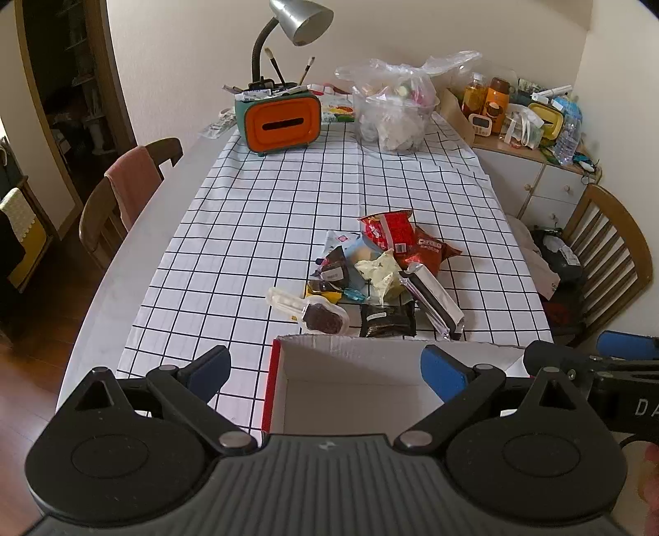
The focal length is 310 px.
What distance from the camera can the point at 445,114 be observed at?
0.898 metres

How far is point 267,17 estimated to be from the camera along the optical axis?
0.733 m

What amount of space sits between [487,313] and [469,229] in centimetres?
19.6

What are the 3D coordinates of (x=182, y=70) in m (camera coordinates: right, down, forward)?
(-0.535, -0.761, 0.862)

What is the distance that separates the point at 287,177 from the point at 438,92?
70.8cm

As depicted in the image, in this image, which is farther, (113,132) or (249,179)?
(113,132)

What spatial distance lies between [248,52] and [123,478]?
1.153 m

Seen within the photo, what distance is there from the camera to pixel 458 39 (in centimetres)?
75.0

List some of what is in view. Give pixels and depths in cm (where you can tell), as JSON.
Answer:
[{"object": "red chip bag", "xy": [387, 229], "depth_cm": 49.7}, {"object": "clear plastic tray snack", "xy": [312, 313]}, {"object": "checked tablecloth", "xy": [255, 230], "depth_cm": 53.7}, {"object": "silver-wrapped bar", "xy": [433, 298], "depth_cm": 40.6}, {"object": "small dark packet", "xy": [387, 319], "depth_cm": 39.9}, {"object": "open white box", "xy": [350, 363], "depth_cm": 32.1}]

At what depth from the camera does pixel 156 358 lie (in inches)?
14.70

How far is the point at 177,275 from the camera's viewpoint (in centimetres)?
46.7

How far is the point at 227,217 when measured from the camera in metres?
0.559

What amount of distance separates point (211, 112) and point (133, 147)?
1.979 m

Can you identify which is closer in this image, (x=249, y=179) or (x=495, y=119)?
(x=249, y=179)

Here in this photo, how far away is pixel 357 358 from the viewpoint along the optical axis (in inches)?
12.31

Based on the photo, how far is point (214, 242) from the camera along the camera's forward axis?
0.516m

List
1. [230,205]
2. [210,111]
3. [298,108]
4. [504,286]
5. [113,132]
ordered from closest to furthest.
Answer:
[504,286]
[230,205]
[298,108]
[210,111]
[113,132]

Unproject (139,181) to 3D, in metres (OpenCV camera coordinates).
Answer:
(-0.515, -0.259, 0.706)
